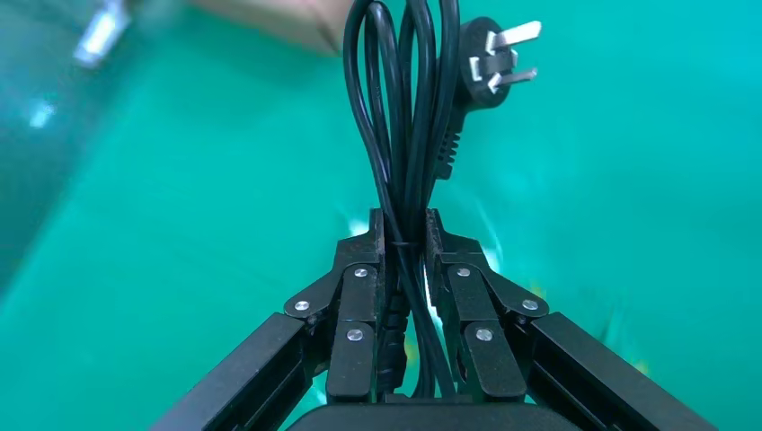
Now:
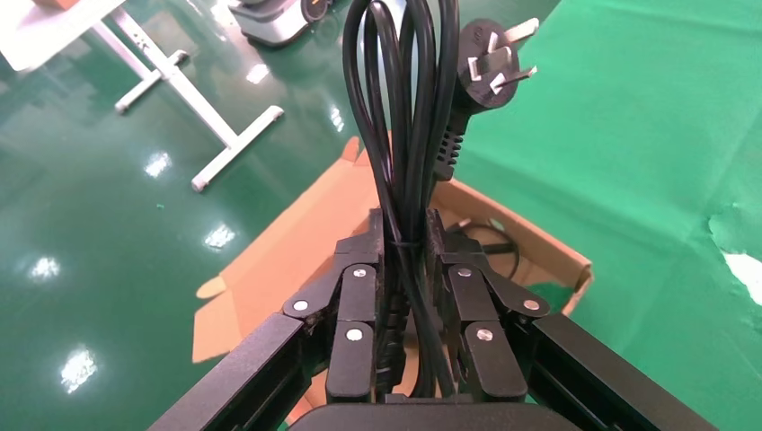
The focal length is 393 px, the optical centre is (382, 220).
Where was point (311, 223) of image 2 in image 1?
out of view
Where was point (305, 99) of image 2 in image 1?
out of view
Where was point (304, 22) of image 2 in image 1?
out of view
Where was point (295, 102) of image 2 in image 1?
out of view
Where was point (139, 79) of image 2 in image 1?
out of view
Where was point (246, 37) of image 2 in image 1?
out of view
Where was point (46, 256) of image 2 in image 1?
out of view
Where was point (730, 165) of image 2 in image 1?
out of view
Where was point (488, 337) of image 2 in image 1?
on the gripper
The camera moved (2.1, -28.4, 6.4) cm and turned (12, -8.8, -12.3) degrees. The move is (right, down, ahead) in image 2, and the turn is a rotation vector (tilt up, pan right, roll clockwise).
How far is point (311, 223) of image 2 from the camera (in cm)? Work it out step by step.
Same point in image 1: out of view, so can't triangulate
Estimated depth: about 43.6 cm
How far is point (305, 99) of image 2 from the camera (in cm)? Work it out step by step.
Same point in image 1: out of view, so can't triangulate
Estimated depth: about 170.3 cm
